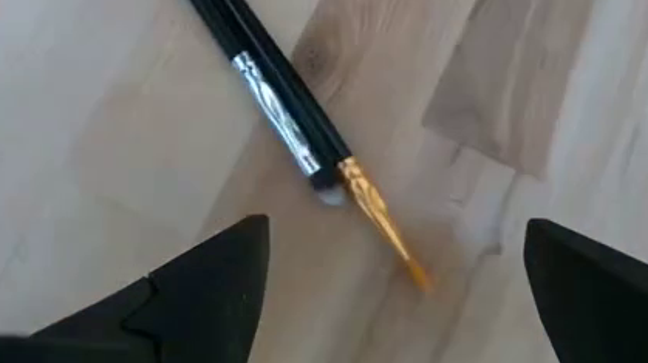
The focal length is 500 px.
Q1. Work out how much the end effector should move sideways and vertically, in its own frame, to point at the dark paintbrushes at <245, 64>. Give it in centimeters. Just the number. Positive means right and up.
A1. (-4.2, 2.8)

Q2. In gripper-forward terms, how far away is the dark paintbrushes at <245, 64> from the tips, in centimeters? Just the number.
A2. 5.1

